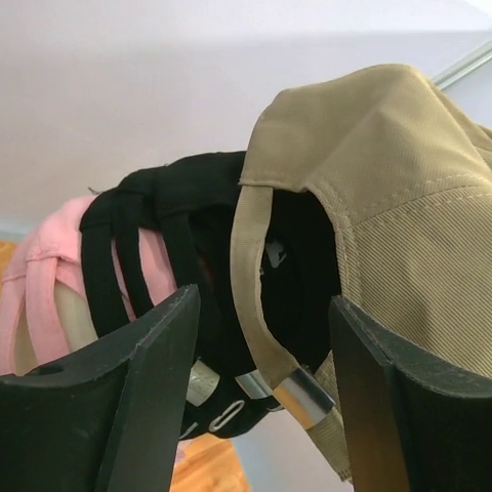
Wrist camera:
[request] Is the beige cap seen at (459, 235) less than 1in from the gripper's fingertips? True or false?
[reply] false
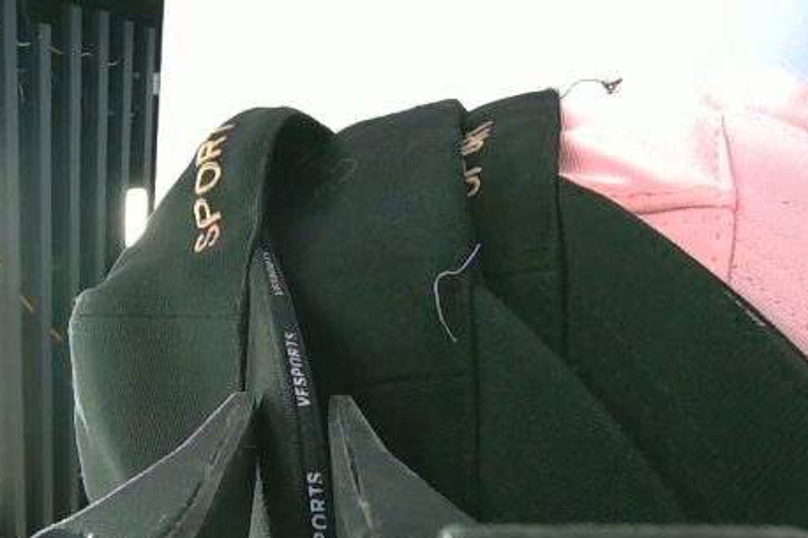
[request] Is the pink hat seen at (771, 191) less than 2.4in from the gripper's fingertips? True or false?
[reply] false
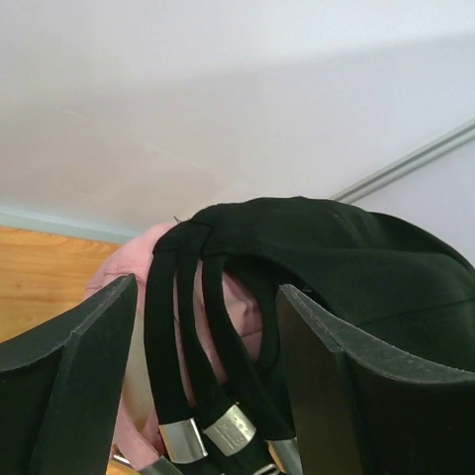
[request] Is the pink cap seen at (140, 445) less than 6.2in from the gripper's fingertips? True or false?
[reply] true
